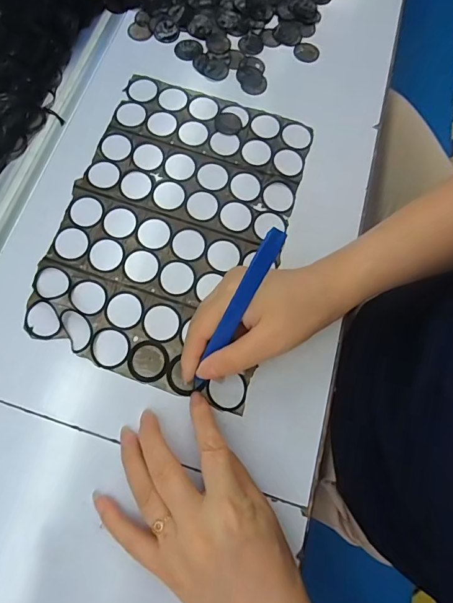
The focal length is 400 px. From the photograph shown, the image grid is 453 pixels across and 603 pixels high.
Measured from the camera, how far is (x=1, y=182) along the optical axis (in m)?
0.34

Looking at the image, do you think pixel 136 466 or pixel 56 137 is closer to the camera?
pixel 136 466

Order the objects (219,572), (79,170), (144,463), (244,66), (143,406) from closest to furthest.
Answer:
(219,572), (144,463), (143,406), (79,170), (244,66)

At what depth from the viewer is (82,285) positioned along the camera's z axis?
0.33 meters

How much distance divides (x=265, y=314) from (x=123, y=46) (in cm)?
33.8

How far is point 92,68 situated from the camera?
0.39 m

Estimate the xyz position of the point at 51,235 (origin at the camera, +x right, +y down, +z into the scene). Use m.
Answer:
(-0.157, -0.060, 0.338)

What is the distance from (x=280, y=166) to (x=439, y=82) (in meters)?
1.35

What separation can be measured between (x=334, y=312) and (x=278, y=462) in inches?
4.84

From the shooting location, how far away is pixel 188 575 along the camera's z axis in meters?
0.26

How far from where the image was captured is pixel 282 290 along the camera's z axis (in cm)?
28.0

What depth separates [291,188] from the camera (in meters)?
0.39

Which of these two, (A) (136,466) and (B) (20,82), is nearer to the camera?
(A) (136,466)

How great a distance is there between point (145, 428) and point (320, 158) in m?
0.48

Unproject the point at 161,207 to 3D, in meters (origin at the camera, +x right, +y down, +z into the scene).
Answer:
(-0.062, -0.089, 0.361)

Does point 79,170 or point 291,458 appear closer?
point 291,458

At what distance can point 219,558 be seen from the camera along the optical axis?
0.828 ft

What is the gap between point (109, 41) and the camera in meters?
0.40

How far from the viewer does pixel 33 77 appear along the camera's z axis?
0.37m

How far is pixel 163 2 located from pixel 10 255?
13.17 inches

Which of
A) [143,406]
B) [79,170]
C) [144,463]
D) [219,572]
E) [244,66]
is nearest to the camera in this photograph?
[219,572]

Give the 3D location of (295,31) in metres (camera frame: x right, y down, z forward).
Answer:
(0.076, -0.305, 0.434)

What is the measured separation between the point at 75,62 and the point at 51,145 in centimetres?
10.4
